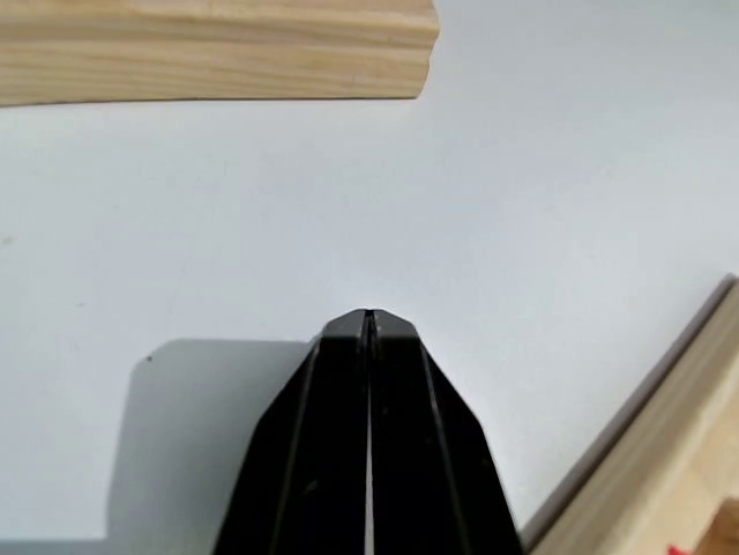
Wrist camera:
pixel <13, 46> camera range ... 8.6 cm
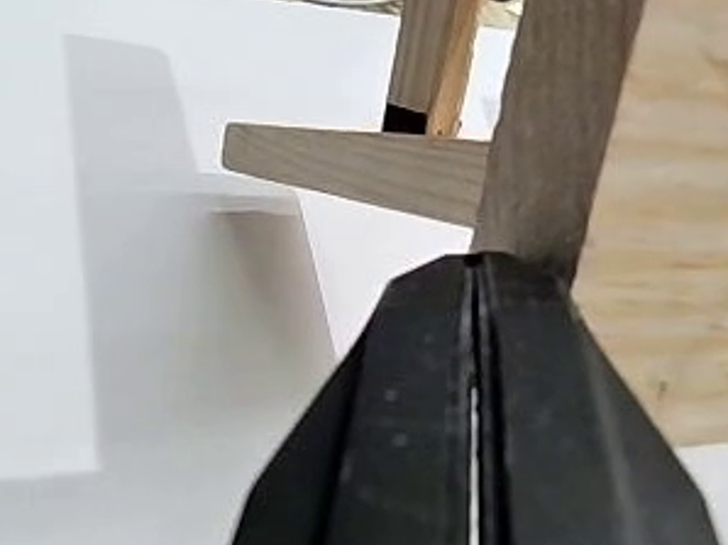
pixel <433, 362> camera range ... 7.1 cm
